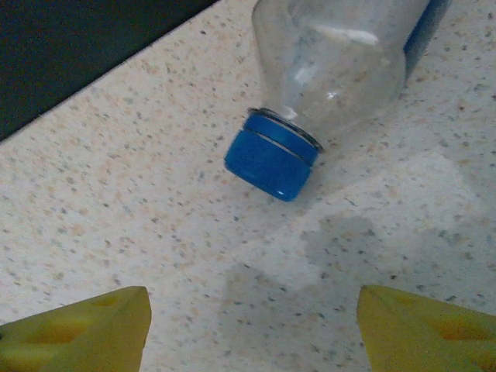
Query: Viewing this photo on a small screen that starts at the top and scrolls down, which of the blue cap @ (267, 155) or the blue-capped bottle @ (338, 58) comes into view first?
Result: the blue-capped bottle
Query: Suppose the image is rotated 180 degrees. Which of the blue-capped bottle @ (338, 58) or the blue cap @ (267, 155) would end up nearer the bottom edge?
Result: the blue-capped bottle
